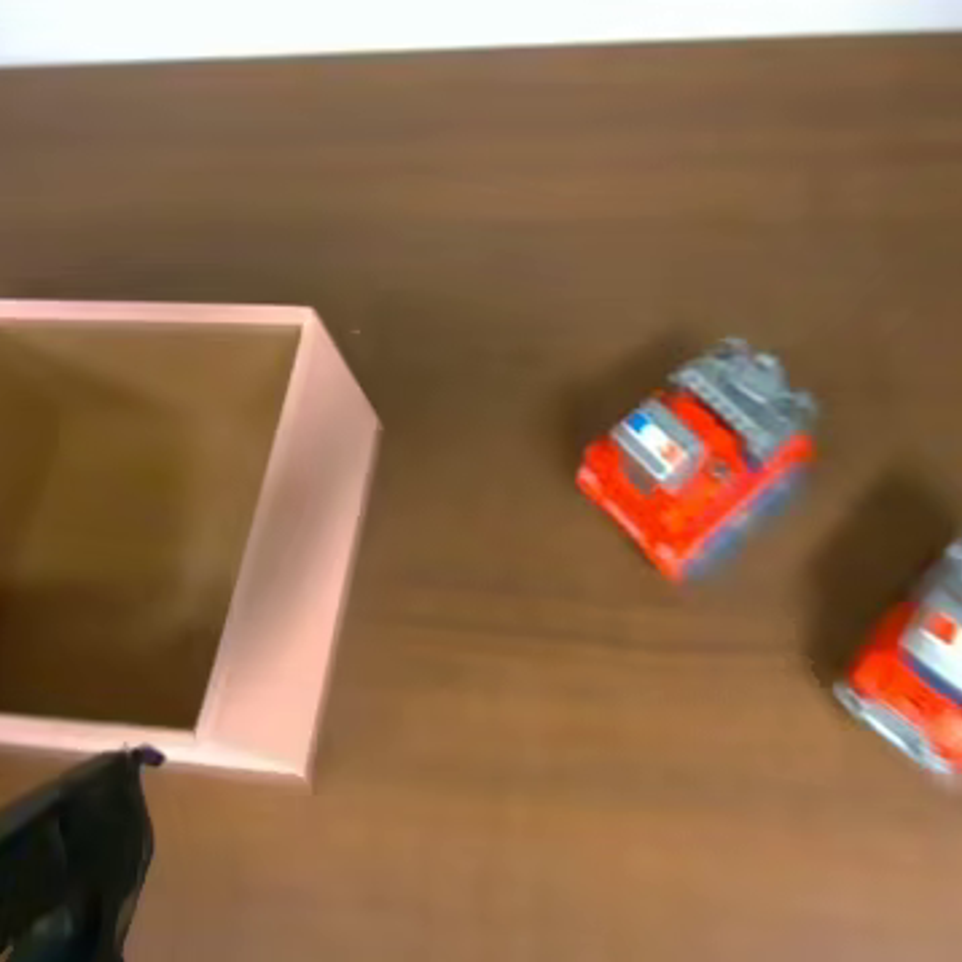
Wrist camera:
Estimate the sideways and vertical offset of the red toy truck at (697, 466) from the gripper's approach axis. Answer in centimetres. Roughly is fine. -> Right by 5 cm, then down by 8 cm.
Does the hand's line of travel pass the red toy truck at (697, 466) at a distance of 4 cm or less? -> No
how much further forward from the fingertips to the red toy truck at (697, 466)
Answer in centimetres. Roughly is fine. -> Approx. 27 cm.
